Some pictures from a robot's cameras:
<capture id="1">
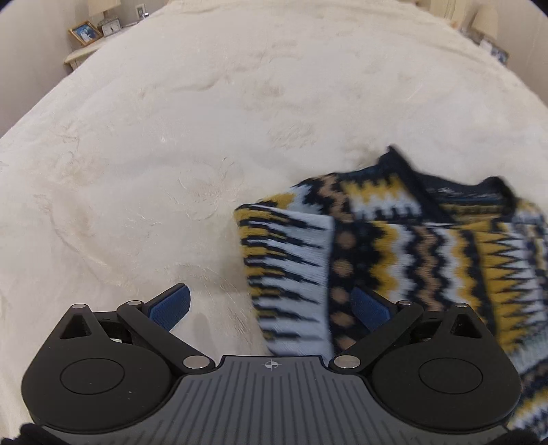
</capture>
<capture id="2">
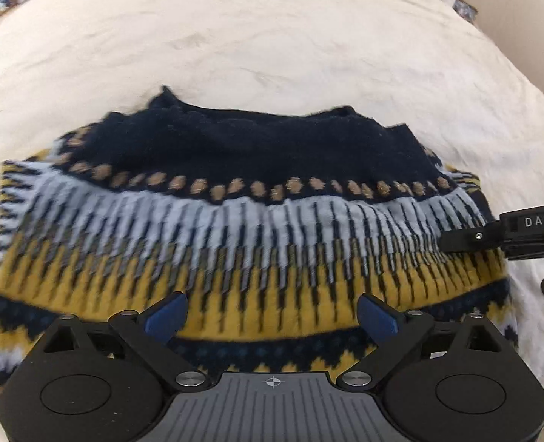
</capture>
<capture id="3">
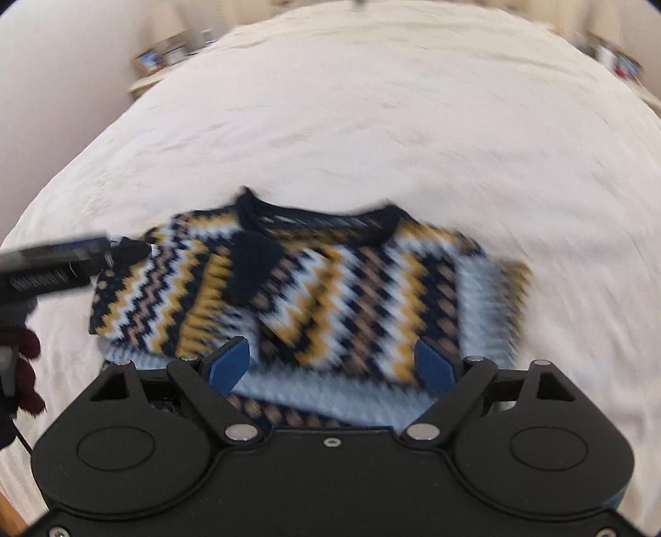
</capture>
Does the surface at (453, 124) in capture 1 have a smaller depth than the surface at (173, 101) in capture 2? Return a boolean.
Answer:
false
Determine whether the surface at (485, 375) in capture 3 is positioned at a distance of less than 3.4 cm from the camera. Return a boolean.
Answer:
false
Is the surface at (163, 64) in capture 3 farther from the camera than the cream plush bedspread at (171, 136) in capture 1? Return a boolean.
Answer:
true
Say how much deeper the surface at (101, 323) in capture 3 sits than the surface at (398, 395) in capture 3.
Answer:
approximately 6.3 cm
